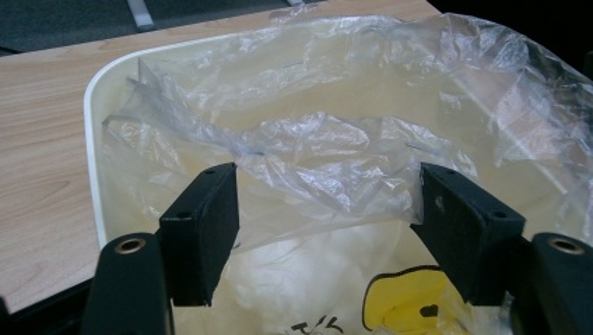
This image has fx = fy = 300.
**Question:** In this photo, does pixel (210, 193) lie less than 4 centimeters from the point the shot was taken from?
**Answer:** nope

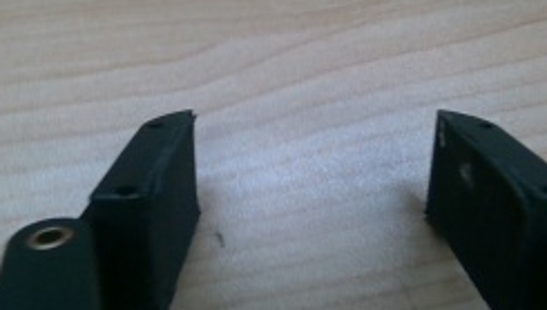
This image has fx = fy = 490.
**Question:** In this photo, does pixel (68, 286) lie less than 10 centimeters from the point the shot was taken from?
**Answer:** yep

